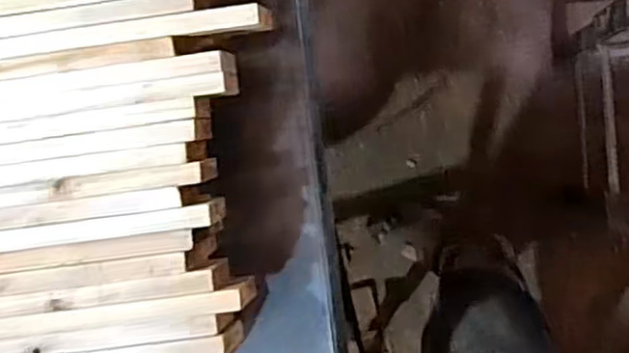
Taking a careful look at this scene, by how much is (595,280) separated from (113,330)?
94.8 centimetres

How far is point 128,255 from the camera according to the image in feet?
1.991

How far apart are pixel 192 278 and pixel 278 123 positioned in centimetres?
16.4

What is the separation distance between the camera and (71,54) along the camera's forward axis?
0.590m

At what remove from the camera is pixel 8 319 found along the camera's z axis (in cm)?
62.9

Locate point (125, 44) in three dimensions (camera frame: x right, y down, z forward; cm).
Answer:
(-16.6, -11.9, 59.8)

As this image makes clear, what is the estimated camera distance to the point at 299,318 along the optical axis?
682mm

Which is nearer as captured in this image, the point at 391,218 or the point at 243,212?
the point at 243,212

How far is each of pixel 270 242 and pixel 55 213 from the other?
19.5 centimetres

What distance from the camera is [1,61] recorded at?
61.8 centimetres

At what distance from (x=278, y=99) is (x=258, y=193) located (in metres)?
0.093

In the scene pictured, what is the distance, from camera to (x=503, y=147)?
1253 millimetres

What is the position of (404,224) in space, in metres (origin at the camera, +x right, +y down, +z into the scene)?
(0.177, 0.088, 1.293)

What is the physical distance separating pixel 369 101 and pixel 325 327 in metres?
0.734

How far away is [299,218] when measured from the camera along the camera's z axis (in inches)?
26.35

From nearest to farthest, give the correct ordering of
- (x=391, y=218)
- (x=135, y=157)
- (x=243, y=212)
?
(x=135, y=157) < (x=243, y=212) < (x=391, y=218)

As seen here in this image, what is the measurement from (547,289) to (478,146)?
302 mm

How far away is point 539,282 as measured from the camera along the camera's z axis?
126.6 centimetres

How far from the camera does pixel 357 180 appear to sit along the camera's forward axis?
1305 mm

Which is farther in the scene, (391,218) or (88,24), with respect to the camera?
(391,218)

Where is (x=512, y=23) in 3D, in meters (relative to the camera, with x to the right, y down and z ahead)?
(0.378, -0.290, 1.208)

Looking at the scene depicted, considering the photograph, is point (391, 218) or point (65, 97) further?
point (391, 218)

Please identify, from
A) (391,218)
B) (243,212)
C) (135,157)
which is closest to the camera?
(135,157)
